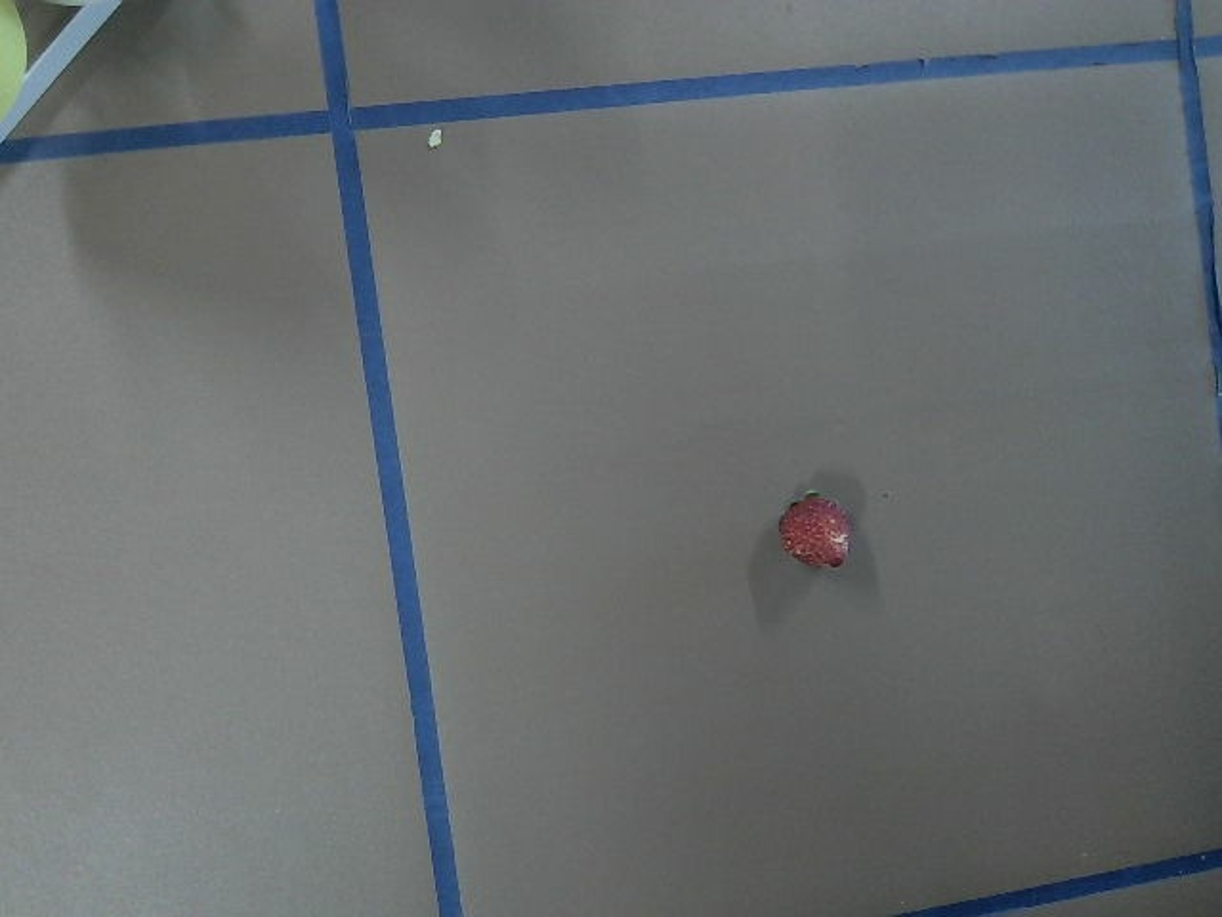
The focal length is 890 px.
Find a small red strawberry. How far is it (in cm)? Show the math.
Position in the image: (816, 530)
Edges: (815, 493), (815, 566)
Apparent size = 566 - 493 = 73 px
Physical size: about 3.2 cm
Distance from the camera = focal length * physical size / apparent size = 890 * 3.2 / 73 = 39.0 cm
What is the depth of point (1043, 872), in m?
0.428
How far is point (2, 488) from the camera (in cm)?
37.0
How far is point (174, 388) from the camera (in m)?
0.377
